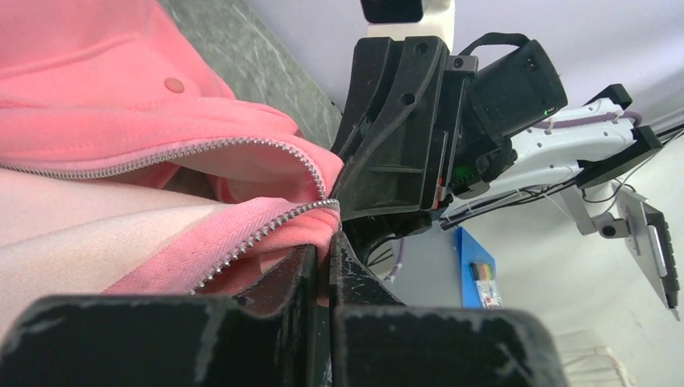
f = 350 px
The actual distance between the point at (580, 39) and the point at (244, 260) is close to 27.9 inches.
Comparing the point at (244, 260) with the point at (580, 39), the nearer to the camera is the point at (244, 260).
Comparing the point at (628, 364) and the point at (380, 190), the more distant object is the point at (628, 364).
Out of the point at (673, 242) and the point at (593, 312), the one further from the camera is the point at (593, 312).
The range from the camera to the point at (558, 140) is 14.6 inches.
